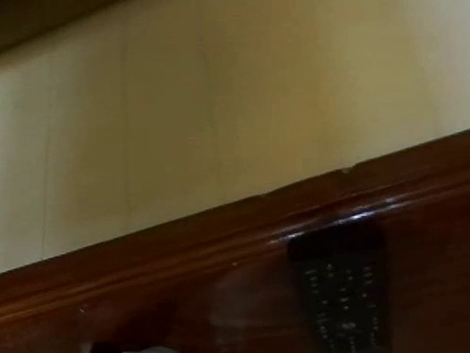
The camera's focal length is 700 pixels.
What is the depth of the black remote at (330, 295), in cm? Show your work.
Actual span ≈ 5.7 cm
Edge pixels: (298, 300), (389, 288)
Span in pixels = √((389 - 298)² + (300 - 288)²) = 92 px
Distance from the camera = focal length × actual span / span in pixels = 700 × 5.7 / 92 = 43.4 cm
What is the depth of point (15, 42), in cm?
74.5
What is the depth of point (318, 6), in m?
0.601
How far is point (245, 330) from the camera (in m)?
0.517
